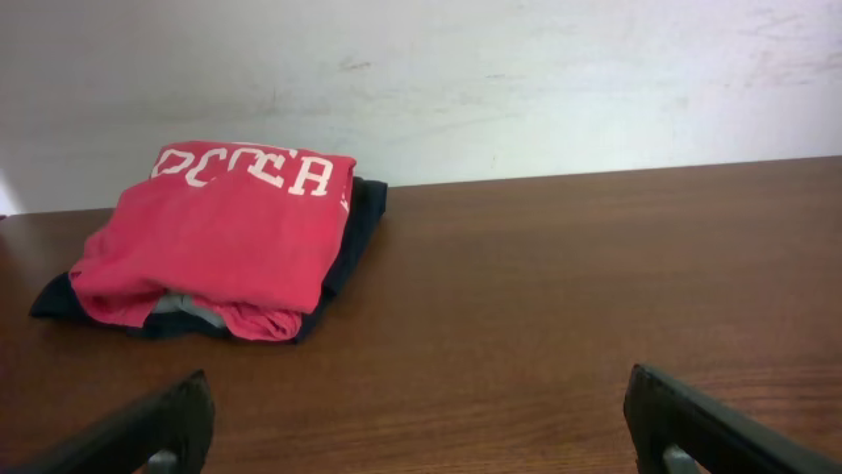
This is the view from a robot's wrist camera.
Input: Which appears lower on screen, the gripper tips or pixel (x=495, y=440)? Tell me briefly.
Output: In the photo, pixel (x=495, y=440) appears lower than the gripper tips.
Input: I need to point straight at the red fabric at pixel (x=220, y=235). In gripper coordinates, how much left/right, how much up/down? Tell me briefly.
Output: You'd move 16.2 cm left and 7.6 cm down.
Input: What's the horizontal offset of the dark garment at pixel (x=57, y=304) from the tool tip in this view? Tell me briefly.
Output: Maybe 33.4 cm left.
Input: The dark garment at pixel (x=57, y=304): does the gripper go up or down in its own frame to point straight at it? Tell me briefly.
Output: The gripper should go down.
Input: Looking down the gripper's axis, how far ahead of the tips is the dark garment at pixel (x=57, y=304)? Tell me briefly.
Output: Estimated 24.9 cm.
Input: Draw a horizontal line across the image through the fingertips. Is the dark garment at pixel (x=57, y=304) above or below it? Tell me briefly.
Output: The dark garment at pixel (x=57, y=304) appears above the fingertips in the image.
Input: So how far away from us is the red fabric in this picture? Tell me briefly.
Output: Roughly 34.2 cm.
